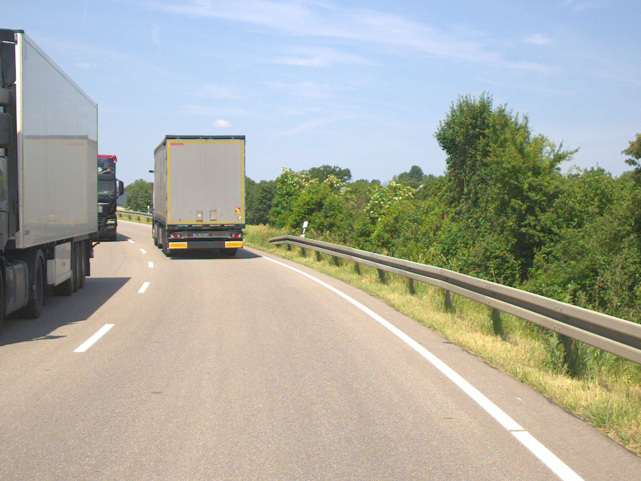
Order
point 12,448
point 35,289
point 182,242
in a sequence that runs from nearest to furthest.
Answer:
point 12,448 → point 35,289 → point 182,242

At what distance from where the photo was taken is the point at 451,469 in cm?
849

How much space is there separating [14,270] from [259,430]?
27.3 ft

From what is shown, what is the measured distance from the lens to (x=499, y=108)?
40.9 m

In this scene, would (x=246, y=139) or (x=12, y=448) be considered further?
(x=246, y=139)

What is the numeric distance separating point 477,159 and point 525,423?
32.5m

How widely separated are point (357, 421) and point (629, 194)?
26.5m

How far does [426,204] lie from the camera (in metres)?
51.2

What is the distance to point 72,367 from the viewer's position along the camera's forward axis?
14142 mm

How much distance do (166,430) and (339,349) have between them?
6024 mm

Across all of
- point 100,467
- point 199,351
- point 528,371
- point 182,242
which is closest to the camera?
point 100,467

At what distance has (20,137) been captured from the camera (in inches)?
676

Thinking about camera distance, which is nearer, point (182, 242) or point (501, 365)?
point (501, 365)

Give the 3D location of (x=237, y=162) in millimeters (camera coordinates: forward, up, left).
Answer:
(44113, 2458, 2613)

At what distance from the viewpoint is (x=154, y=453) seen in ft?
29.9

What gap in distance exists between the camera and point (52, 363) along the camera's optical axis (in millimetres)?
14546

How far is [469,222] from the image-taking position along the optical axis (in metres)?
40.6

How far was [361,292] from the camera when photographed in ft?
88.3

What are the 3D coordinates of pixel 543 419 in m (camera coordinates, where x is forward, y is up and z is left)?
(10.62, -1.35, -1.69)

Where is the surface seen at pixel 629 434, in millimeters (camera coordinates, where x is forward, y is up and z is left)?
(9730, -1335, -2139)

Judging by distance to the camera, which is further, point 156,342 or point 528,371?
point 156,342

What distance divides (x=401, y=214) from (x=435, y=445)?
45.5m

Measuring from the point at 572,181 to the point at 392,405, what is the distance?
2621 centimetres
